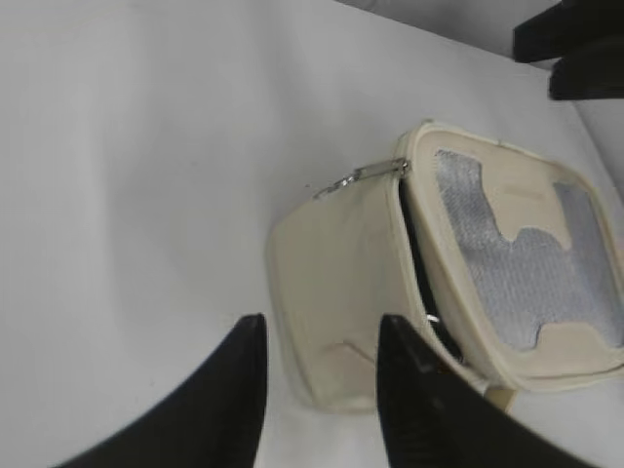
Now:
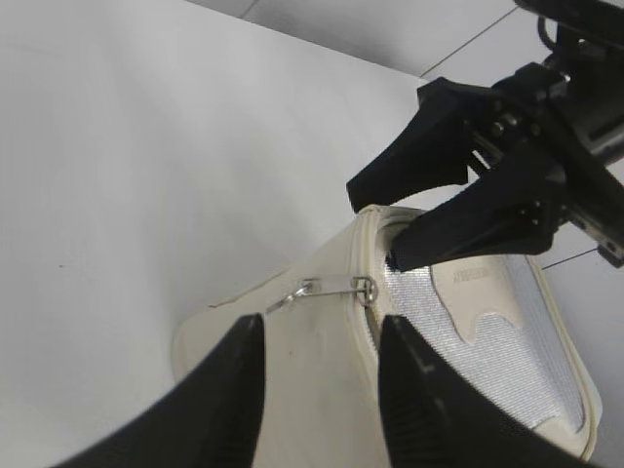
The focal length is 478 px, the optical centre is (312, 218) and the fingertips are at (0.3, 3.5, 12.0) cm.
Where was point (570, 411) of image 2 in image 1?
[614, 331]
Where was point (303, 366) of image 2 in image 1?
[350, 236]
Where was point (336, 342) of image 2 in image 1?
[375, 213]
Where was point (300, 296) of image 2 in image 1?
[352, 181]
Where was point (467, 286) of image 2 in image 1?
[517, 199]
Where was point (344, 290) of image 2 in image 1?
[386, 170]
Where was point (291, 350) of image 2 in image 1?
[339, 226]
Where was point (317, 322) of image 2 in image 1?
[363, 200]
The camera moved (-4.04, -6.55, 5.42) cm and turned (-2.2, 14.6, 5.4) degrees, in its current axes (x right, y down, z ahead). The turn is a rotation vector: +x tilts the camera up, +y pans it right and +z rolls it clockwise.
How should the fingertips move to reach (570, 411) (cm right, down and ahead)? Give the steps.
In image 1: (614, 331)
Lens distortion: small
With the camera's turn undone = (614, 331) rotated by (2.2, -14.6, -5.4) degrees = (470, 280)
Parallax in y = 280 - 411 = -131 px
Pixels from centre = 280 - 218 = 62 px
Depth = (focal length × move down - pixels from centre × move ahead) / parallax = (478 × (-6.55) - 62 × 5.42) / (-131) = (-3130.9 - 336.04) / (-131) = -3466.94 / (-131) = 26.5 cm
Right of the camera = (x - centre x) × depth / focal length = (570 - 312) × 26.5 / 478 = 14.3 cm
Down from the camera = (y - centre y) × depth / focal length = (411 - 218) × 26.5 / 478 = 10.7 cm
Offset = (right, down, depth) - fingertips = (14.3, 10.7, 26.5) - (0.3, 3.5, 12.0) = (14.0, 7.2, 14.5) cm
If I closed now, would that point be between the fingertips? no
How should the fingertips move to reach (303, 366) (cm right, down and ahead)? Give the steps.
In image 1: (350, 236)
Lens distortion: small
With the camera's turn undone = (350, 236) rotated by (2.2, -14.6, -5.4) degrees = (228, 220)
Parallax in y = 220 - 366 = -146 px
Pixels from centre = 220 - 218 = 2 px
Depth = (focal length × move down - pixels from centre × move ahead) / parallax = (478 × (-6.55) - 2 × 5.42) / (-146) = (-3130.9 - 10.84) / (-146) = -3141.74 / (-146) = 21.5 cm
Right of the camera = (x - centre x) × depth / focal length = (303 - 312) × 21.5 / 478 = -0.4 cm
Down from the camera = (y - centre y) × depth / focal length = (366 - 218) × 21.5 / 478 = 6.7 cm
Offset = (right, down, depth) - fingertips = (-0.4, 6.7, 21.5) - (0.3, 3.5, 12.0) = (-0.7, 3.2, 9.5) cm
If I closed now, would that point be between the fingertips? no
